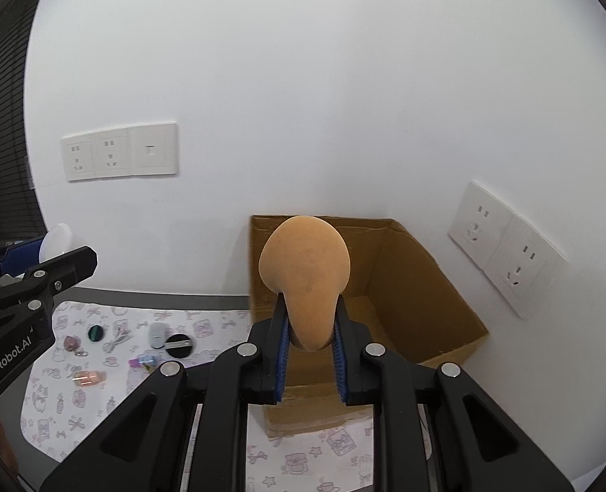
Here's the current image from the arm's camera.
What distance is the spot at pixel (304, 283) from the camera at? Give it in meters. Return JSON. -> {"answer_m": 0.109}
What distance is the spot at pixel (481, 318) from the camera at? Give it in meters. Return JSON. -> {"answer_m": 0.259}
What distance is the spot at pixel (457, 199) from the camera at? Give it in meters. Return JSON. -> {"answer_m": 0.303}
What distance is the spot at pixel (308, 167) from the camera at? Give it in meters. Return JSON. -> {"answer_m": 0.407}
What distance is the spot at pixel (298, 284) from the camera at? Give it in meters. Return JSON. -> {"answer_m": 0.109}
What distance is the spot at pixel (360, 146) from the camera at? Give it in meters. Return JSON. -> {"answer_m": 0.397}
